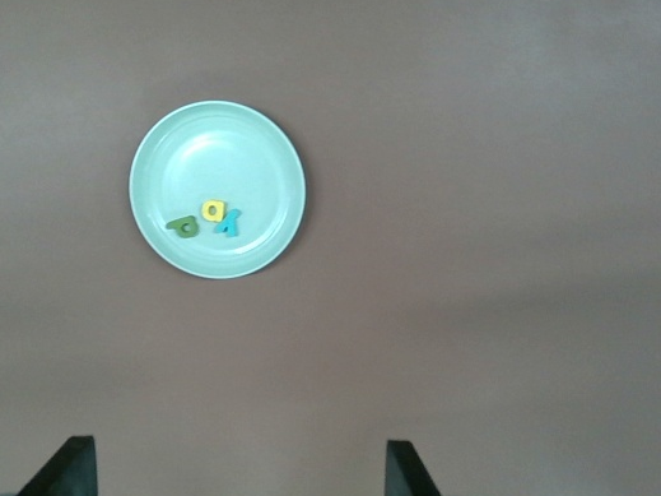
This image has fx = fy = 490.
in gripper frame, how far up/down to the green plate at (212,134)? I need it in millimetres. up by 167 millimetres
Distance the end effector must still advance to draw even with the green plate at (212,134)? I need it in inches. 16 inches
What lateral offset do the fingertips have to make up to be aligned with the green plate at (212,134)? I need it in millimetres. left by 60 millimetres
